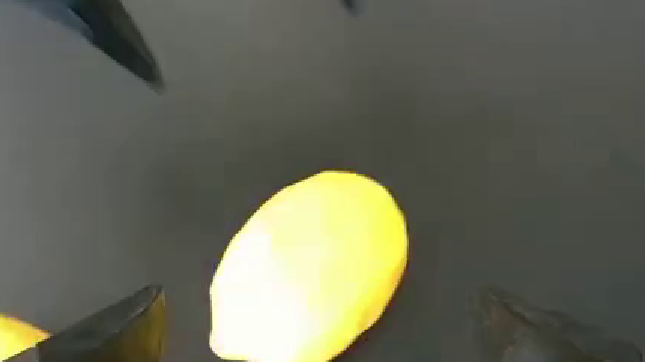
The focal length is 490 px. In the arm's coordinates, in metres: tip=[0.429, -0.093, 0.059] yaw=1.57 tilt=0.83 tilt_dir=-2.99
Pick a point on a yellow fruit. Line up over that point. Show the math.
Yellow fruit: at (310, 269)
Going straight down, the gripper lands at: (332, 343)
Gap right in the image ≈ -0.005 m
Gap up in the image ≈ 0.020 m
Image right, in the arm's axes = (cos(yaw), sin(yaw)) = (cos(1.57), sin(1.57)) = (0.001, 1.000)
Image up, in the arm's axes = (-sin(yaw), cos(yaw)) = (-1.000, 0.001)
Move = gap right × image right + gap up × image up = -0.005 × (0.001, 1.000) + 0.020 × (-1.000, 0.001) = (-0.020, -0.005) m
Target = tip + move = (0.429, -0.093) + (-0.020, -0.005) = (0.409, -0.098) m
Distance to move = √((-0.020)² + (-0.005)²) = 0.021 m
Lined up before the move (within 0.02 m)? 0.021 ≥ 0.02, so no
